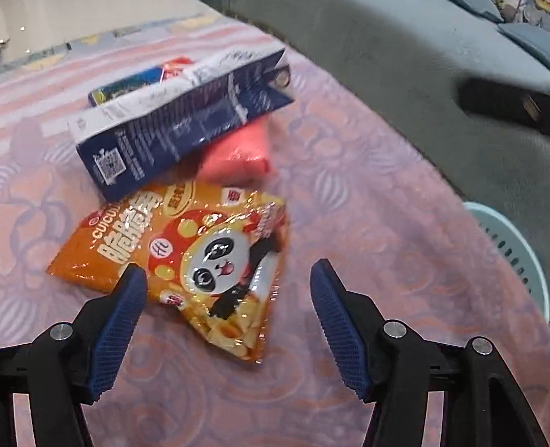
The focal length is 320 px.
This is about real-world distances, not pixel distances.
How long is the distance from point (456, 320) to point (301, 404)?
100 millimetres

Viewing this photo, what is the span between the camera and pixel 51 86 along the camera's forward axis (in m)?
0.215

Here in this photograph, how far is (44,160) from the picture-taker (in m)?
0.172

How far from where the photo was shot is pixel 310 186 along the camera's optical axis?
0.197 metres

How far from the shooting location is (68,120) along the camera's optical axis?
0.642 ft

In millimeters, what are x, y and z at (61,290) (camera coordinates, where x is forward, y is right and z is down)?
(131, -104, 36)

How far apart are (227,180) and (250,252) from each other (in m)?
0.045

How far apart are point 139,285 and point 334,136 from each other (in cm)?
17.8

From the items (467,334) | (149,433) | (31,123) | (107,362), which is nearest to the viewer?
(107,362)

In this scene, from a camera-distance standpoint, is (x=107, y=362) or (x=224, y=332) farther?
(x=224, y=332)

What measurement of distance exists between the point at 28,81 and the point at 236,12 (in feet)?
2.680

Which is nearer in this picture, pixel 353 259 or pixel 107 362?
pixel 107 362

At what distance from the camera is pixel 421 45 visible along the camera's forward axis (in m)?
0.456

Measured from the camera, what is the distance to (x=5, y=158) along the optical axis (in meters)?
0.165

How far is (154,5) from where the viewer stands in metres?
0.371

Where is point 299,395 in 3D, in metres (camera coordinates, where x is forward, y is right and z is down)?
(0.128, 0.013, 0.077)

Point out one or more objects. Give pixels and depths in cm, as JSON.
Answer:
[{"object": "blue carton", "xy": [177, 125], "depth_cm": 15.0}, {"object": "crinkly orange panda snack bag", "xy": [189, 260], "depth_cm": 14.3}]

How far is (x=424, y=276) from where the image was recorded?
0.172 meters
